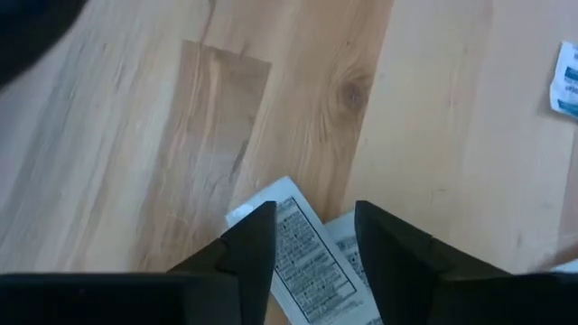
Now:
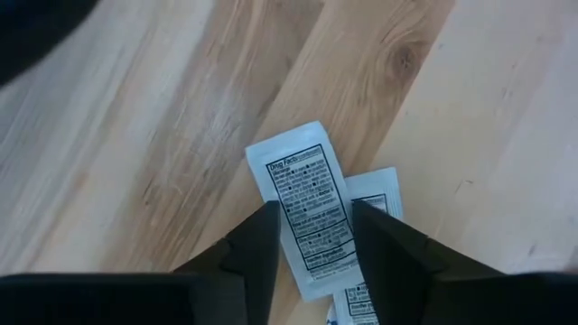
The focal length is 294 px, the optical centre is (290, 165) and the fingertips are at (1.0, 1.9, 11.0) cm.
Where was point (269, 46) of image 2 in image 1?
[231, 109]
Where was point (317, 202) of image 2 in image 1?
[303, 252]
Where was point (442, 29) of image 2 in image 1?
[379, 60]
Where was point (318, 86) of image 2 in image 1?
[280, 134]
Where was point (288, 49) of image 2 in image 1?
[248, 108]
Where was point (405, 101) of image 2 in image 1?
[362, 130]
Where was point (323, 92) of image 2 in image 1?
[286, 140]
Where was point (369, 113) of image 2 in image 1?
[332, 148]
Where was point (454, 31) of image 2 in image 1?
[389, 61]
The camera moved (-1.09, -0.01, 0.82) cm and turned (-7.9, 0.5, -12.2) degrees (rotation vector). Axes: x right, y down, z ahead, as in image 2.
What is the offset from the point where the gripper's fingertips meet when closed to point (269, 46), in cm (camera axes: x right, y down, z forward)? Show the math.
Match in image 1: (231, 109)
Lens distortion: small
Without the rotation = (231, 109) rotated by (7.9, -0.5, 12.2) degrees = (244, 54)
Shift in x = 244 - 269 = -25 px
Pixels from centre = 244 - 290 = -46 px
Depth = (focal length · move right - pixels from centre · move ahead) / shift = (294 · (-1.09) - (-46) · 0.82) / (-25) = (-320.46 - (-37.72)) / (-25) = -282.74 / (-25) = 11.3 cm
Right of the camera = (x - centre x) · depth / focal length = (269 - 290) · 11.3 / 294 = -0.8 cm
Down from the camera = (y - centre y) · depth / focal length = (46 - 165) · 11.3 / 294 = -4.6 cm
From the fingertips = (right, down, depth) - fingertips = (-0.8, -4.6, 11.3) - (1.0, 1.9, 11.0) = (-1.8, -6.5, 0.3) cm
Is that point where the fingertips would close? no
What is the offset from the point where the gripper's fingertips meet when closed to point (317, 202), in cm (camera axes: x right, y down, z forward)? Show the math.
Match in image 1: (303, 252)
Lens distortion: small
Without the rotation = (303, 252) rotated by (7.9, -0.5, 12.2) degrees = (286, 210)
Shift in x = 286 - 317 = -31 px
Pixels from centre = 286 - 290 = -4 px
Depth = (focal length · move right - pixels from centre · move ahead) / shift = (294 · (-1.09) - (-4) · 0.82) / (-31) = (-320.46 - (-3.28)) / (-31) = -317.18 / (-31) = 10.2 cm
Right of the camera = (x - centre x) · depth / focal length = (317 - 290) · 10.2 / 294 = 0.9 cm
Down from the camera = (y - centre y) · depth / focal length = (202 - 165) · 10.2 / 294 = 1.3 cm
From the fingertips = (right, down, depth) - fingertips = (0.9, 1.3, 10.2) - (1.0, 1.9, 11.0) = (-0.1, -0.6, -0.8) cm
Is that point where the fingertips would close? yes
